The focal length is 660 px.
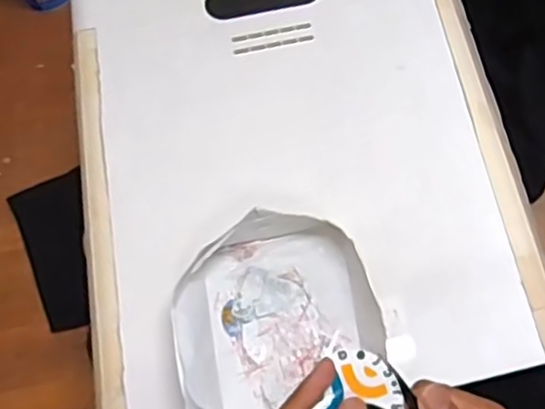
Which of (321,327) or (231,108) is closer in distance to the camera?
(321,327)

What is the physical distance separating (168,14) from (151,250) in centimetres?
25.2

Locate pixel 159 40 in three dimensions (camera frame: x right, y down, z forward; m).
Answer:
(-0.114, -0.168, 0.694)

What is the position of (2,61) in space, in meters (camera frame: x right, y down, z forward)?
(-0.355, -0.192, 0.937)

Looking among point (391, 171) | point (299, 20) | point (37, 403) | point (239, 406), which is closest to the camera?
point (239, 406)

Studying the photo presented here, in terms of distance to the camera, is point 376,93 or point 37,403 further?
point 37,403

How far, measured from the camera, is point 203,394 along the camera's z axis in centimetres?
54.3

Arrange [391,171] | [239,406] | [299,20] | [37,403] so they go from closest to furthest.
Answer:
[239,406]
[391,171]
[299,20]
[37,403]

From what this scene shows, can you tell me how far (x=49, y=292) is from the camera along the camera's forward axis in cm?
80.6

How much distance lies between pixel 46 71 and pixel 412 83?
20.68 inches

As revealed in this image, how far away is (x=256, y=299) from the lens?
1.931 ft

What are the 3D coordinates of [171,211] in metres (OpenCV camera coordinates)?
(-0.090, 0.005, 0.636)

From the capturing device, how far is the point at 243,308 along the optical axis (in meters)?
0.59

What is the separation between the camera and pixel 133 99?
677mm

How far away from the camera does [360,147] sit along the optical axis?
63.1 centimetres

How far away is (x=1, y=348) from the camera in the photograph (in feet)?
2.57

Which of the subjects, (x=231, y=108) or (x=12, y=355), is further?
(x=12, y=355)

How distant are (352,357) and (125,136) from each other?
1.228ft

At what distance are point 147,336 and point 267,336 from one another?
0.336 feet

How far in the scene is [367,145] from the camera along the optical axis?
0.63m

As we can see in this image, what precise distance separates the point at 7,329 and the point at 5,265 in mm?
74

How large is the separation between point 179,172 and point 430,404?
14.02 inches

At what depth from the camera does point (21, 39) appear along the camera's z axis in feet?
3.11
